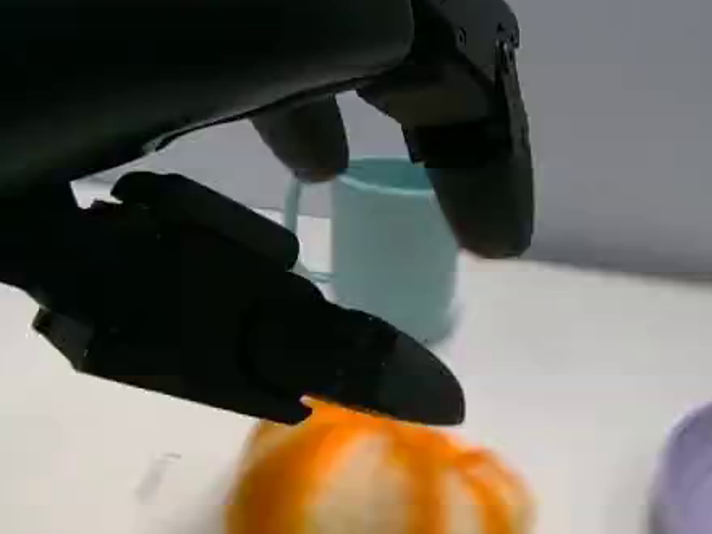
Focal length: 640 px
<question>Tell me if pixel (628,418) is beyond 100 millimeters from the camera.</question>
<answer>yes</answer>
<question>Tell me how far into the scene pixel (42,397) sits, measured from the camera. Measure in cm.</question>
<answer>31.2 centimeters or so.</answer>
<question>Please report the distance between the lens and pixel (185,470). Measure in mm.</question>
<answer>I'd say 269 millimeters.</answer>
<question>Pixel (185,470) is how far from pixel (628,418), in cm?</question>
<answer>I'd say 19.9 centimeters.</answer>
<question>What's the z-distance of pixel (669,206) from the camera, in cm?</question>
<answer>I'd estimate 44.2 centimeters.</answer>
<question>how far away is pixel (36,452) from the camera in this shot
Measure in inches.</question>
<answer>Estimated at 11.0 inches.</answer>
